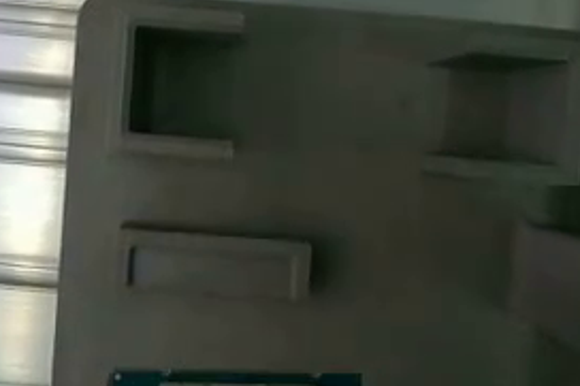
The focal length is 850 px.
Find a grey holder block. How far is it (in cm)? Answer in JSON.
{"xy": [510, 99], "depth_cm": 25.7}
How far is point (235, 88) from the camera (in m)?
0.258
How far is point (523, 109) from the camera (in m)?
0.249
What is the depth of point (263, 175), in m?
0.260
